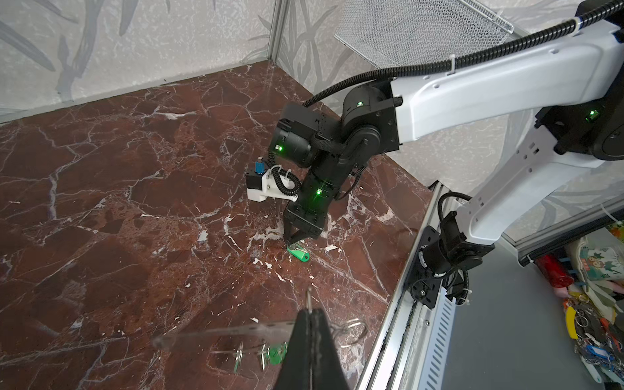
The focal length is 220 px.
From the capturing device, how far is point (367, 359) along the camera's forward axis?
0.37 m

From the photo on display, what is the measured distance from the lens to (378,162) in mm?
689

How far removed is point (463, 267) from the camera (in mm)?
437

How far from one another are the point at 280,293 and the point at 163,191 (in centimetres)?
27.3

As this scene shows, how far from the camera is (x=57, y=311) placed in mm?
281

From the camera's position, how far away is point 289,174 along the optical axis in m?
0.36

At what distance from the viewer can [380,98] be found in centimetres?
25.4

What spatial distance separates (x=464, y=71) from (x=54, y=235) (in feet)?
1.83

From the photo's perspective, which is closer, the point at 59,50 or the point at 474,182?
the point at 59,50

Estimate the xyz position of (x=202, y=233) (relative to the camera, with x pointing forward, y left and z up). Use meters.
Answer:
(0.393, 0.193, -0.064)

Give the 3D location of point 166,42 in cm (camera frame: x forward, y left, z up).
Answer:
(54.8, 35.7, 35.0)

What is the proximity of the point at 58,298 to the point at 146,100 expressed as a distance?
1.301 ft

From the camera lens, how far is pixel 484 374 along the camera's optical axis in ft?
1.40

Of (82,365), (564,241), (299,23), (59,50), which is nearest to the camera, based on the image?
(82,365)

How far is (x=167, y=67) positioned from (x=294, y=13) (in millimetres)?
432

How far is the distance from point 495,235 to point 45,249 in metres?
0.68

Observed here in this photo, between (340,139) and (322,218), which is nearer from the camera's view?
(340,139)

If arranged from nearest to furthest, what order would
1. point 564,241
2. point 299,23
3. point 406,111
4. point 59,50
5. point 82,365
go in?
point 406,111
point 82,365
point 59,50
point 564,241
point 299,23

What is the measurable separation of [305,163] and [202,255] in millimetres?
229

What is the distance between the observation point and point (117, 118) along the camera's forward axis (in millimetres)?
459

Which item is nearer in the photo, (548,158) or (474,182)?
(548,158)

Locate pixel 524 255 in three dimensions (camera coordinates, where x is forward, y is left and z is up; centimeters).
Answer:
(64.8, -61.6, -16.2)

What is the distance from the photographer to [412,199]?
25.50 inches
